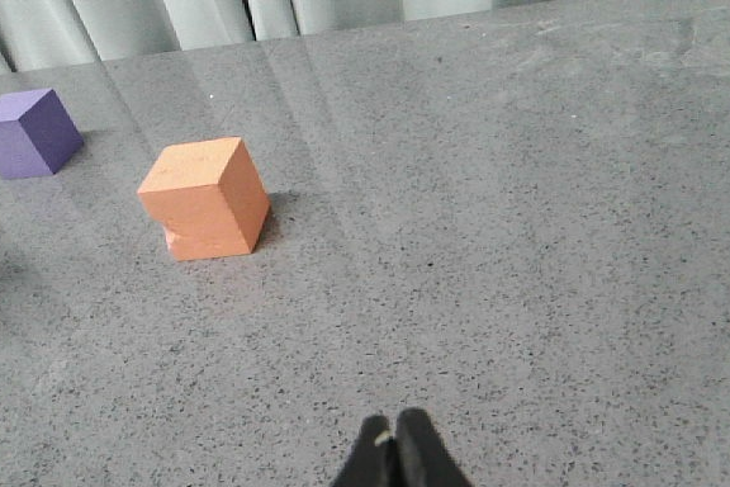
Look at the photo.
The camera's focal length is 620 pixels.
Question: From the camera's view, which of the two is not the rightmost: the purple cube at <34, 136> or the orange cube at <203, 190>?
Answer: the purple cube

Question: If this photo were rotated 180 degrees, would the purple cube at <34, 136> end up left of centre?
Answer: no

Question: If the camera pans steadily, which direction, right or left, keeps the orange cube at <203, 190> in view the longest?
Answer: left

